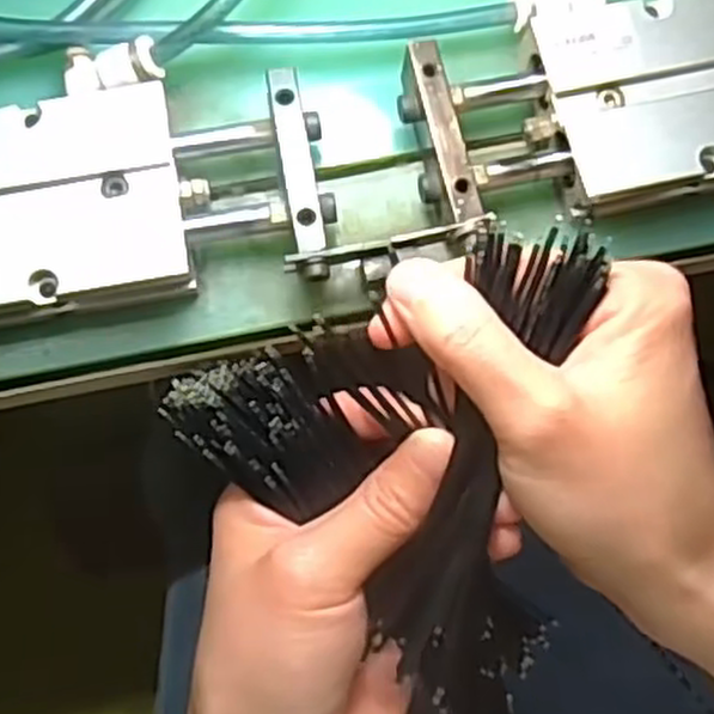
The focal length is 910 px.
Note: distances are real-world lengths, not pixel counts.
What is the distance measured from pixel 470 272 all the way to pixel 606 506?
0.210 feet

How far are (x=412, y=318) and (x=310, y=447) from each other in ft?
0.167

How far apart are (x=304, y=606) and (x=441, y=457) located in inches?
1.96

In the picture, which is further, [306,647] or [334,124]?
[334,124]

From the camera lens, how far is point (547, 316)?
22.9cm

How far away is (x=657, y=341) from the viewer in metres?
0.223

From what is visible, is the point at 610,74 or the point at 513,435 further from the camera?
the point at 610,74

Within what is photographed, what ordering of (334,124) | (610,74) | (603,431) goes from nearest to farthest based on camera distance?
(603,431)
(610,74)
(334,124)

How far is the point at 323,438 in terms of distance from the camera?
0.831 ft

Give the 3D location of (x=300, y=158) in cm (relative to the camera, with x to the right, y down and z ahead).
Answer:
(-1.5, -5.2, 23.3)

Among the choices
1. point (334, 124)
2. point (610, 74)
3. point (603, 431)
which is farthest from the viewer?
point (334, 124)

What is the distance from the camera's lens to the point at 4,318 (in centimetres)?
23.2

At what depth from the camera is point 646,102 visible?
0.242 meters

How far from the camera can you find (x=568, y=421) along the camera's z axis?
0.211 m

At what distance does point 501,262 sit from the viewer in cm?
22.9

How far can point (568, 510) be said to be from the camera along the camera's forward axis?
0.719 ft

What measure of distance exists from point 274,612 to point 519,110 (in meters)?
0.152

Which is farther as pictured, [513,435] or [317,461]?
[317,461]

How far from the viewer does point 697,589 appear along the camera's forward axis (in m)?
0.222

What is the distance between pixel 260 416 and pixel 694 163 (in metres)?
0.134

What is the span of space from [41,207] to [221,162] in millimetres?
52

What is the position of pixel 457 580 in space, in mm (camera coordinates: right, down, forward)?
(25, 54, 233)

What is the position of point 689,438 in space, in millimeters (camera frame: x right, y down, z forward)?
(80, 19, 225)
